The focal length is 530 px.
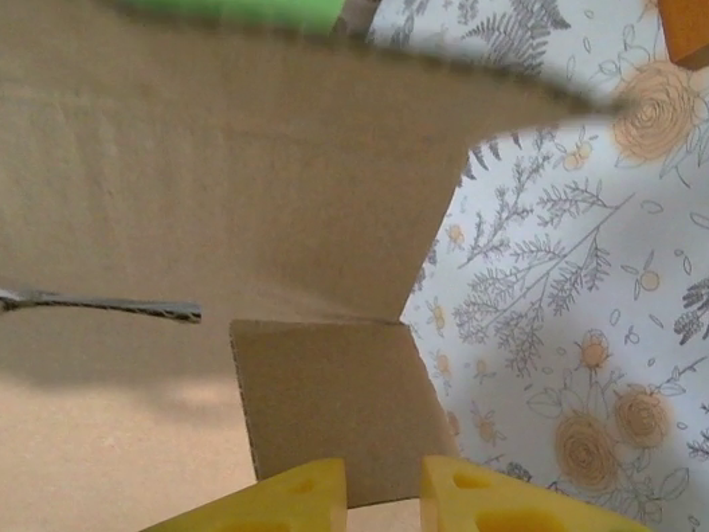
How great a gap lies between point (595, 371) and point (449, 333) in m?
0.125

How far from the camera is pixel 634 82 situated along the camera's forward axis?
0.798 ft

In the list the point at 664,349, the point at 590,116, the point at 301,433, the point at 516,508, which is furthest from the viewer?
the point at 590,116

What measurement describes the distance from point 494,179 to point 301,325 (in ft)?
0.766

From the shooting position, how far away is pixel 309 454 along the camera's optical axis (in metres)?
0.106

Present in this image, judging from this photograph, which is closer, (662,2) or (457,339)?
(662,2)

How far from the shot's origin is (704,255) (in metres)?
0.213

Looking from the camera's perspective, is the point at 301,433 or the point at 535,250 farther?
the point at 535,250

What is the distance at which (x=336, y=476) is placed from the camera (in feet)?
0.269

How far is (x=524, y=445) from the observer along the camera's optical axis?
305 mm

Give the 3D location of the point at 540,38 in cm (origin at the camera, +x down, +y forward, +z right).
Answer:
(-12.9, 29.5, 10.6)

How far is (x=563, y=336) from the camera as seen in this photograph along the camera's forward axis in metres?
0.280

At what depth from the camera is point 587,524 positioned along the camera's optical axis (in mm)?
64

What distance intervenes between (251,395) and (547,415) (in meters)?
0.225

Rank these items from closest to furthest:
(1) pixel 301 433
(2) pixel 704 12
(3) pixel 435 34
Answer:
(1) pixel 301 433 → (2) pixel 704 12 → (3) pixel 435 34

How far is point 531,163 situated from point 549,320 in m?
0.091

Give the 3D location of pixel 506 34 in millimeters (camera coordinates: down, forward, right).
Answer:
(-142, 320, 93)

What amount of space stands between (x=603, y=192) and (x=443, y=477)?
22.2cm

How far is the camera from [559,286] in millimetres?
283

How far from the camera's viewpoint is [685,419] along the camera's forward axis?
21.9 centimetres

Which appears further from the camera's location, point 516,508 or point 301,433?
point 301,433

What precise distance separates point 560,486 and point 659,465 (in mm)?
66

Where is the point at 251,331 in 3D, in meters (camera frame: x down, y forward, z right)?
(0.016, 0.130, -0.025)
